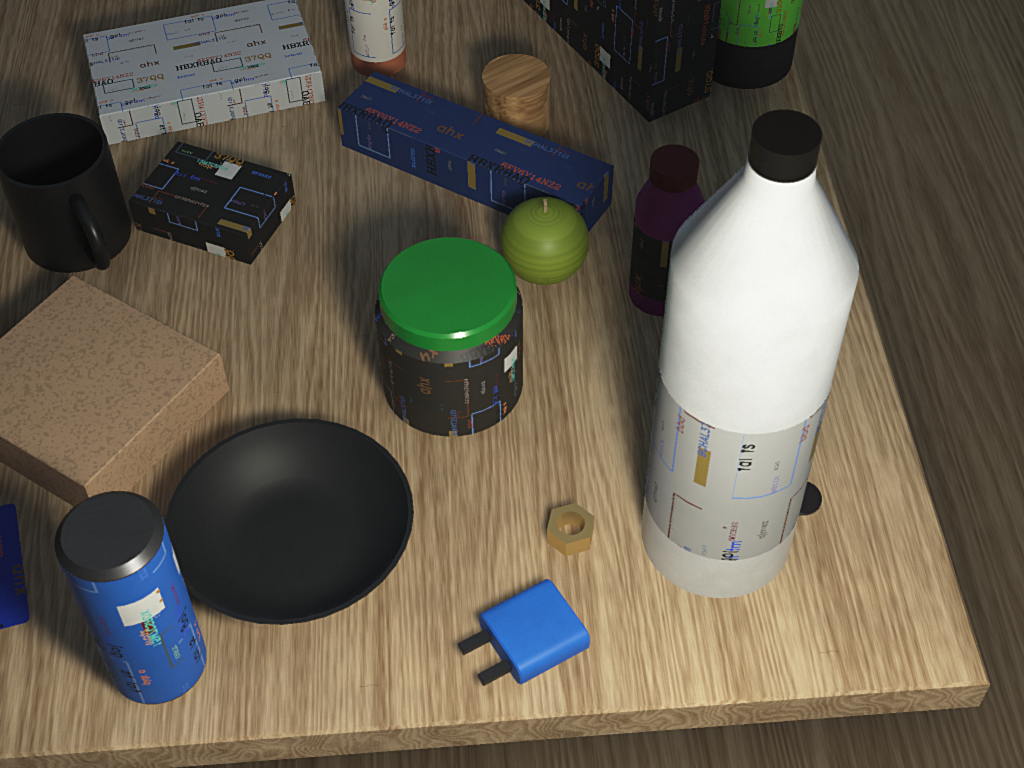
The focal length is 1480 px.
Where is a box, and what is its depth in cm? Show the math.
Location: (202, 69)
Edges: (94, 90), (311, 46)
Span in pixels = √((311 - 94)² + (90 - 46)²) = 221 px
Actual span ≈ 16.4 cm
Distance = focal length · actual span / span in pixels = 1480 · 16.4 / 221 = 109.8 cm
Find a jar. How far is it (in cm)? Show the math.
Location: (450, 336)
Edges: (449, 237), (449, 436)
Span in pixels = 436 - 237 = 199 px
Actual span ≈ 12.2 cm
Distance = focal length · actual span / span in pixels = 1480 · 12.2 / 199 = 90.7 cm
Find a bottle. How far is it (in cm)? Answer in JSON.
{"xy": [661, 223], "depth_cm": 92.5}
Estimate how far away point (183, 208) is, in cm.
101.6
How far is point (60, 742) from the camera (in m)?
0.798
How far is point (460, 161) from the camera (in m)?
1.037
